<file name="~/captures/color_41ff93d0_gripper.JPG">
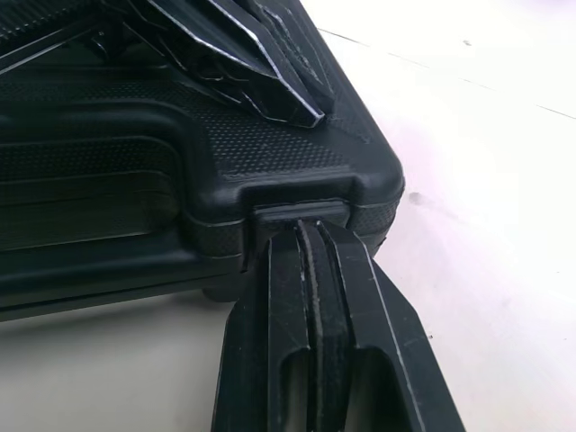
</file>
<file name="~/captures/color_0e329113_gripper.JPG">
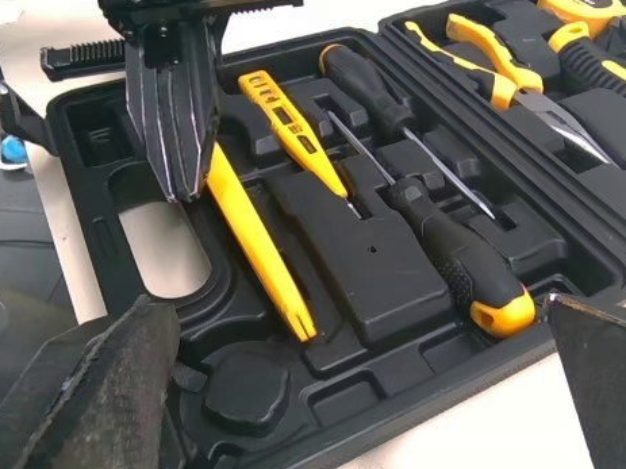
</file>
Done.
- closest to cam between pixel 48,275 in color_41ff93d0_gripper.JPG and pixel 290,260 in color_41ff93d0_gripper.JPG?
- Pixel 290,260 in color_41ff93d0_gripper.JPG.
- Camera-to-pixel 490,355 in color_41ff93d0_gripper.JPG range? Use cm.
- 13 centimetres.
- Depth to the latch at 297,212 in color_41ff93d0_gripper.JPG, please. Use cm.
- 9 centimetres.
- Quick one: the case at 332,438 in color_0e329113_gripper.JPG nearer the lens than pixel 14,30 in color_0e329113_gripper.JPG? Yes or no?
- Yes.
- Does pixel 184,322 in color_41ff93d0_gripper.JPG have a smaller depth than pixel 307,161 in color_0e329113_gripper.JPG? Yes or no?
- Yes.
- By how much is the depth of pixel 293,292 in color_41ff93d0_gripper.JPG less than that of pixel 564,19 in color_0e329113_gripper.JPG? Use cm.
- 29 centimetres.
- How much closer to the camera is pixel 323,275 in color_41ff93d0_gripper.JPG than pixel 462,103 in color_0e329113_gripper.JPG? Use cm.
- 21 centimetres.
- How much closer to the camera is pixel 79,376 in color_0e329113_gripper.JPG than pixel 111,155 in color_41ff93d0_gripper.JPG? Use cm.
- 4 centimetres.
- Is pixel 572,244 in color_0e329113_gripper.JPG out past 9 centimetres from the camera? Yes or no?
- Yes.
